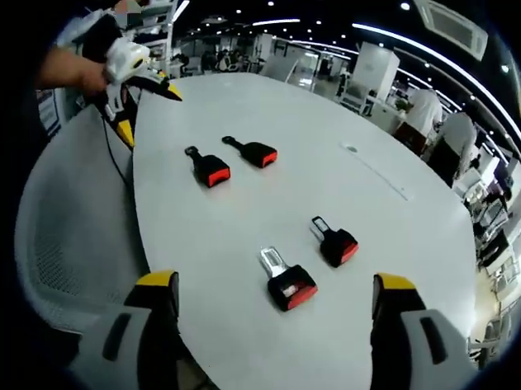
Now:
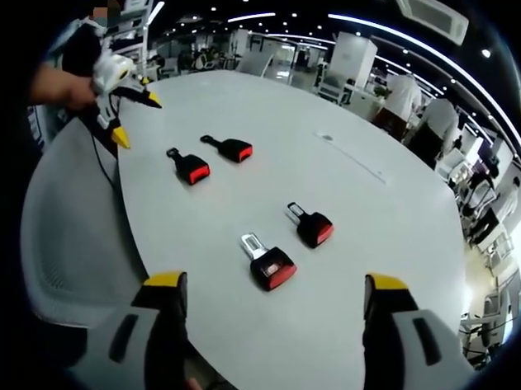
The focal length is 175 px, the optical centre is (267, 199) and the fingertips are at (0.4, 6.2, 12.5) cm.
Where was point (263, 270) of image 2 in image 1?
[282, 290]
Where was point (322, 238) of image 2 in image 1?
[346, 258]
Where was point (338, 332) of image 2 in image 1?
[354, 356]
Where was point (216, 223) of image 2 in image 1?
[234, 232]
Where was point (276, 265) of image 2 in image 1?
[297, 286]
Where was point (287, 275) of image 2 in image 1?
[307, 296]
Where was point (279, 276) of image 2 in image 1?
[299, 296]
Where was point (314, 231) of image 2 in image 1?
[339, 249]
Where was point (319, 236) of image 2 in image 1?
[344, 255]
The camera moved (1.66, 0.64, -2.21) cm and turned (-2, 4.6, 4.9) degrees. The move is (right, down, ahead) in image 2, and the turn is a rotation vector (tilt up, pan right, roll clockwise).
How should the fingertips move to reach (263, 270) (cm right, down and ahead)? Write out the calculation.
Match in image 1: (282, 290)
Lens distortion: too large to triangulate
Estimated depth ~ 20.3 cm
Right of the camera ~ -0.5 cm
Down from the camera ~ 8.8 cm
Offset = (right, down, depth) - fingertips = (-0.5, 8.8, 20.3) - (0.4, 6.2, 12.5) = (-0.9, 2.6, 7.8) cm
Between the fingers? no
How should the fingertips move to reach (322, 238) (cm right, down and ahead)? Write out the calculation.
Match in image 1: (346, 258)
Lens distortion: too large to triangulate
Estimated depth ~ 25.4 cm
Right of the camera ~ 8.5 cm
Down from the camera ~ 6.0 cm
Offset = (right, down, depth) - fingertips = (8.5, 6.0, 25.4) - (0.4, 6.2, 12.5) = (8.1, -0.2, 12.9) cm
Between the fingers? no
